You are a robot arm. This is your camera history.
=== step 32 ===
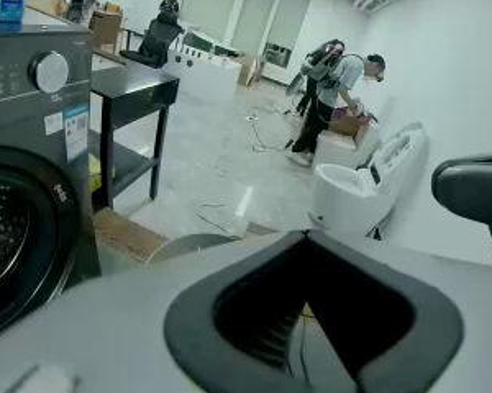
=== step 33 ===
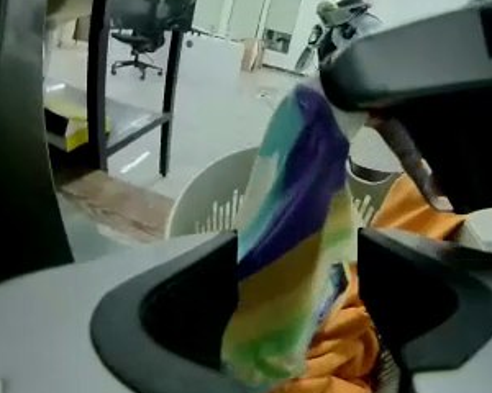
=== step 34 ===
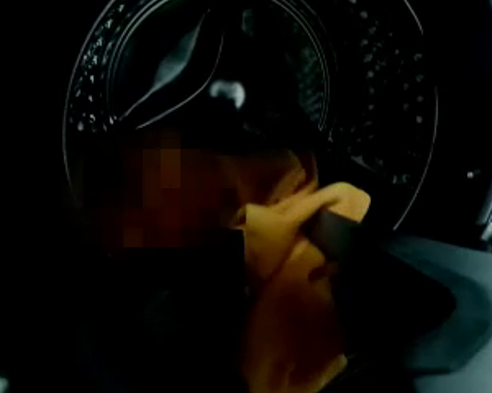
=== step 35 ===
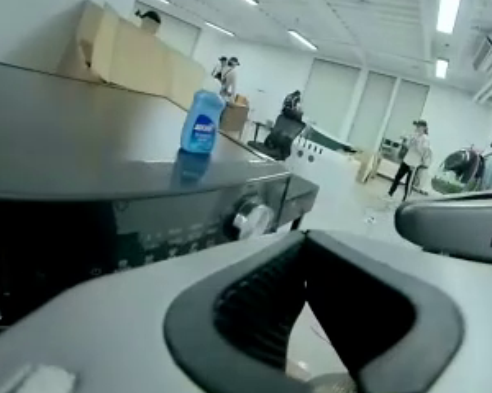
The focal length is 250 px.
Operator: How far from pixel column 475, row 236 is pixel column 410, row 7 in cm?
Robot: I'd say 356.4 cm.
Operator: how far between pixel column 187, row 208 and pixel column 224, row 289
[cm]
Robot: Estimated: 20.1 cm.
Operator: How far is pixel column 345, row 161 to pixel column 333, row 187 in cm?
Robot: Somewhere around 42.3 cm.
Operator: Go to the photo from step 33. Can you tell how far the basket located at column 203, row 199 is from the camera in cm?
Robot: It's about 30.9 cm away.
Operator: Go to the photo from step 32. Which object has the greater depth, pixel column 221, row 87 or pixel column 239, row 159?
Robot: Looks like pixel column 221, row 87.
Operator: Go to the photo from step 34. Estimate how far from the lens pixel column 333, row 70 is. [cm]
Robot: I'd estimate 48.6 cm.
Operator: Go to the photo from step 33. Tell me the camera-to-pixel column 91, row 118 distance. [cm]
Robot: About 66.4 cm.
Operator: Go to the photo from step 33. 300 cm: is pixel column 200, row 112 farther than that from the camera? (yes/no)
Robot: no
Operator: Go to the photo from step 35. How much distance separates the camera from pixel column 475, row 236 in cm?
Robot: That's 9.6 cm.
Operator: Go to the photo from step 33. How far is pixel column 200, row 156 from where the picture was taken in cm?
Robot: Maybe 155.3 cm.
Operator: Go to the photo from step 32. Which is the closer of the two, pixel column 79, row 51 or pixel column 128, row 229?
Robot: Pixel column 79, row 51.
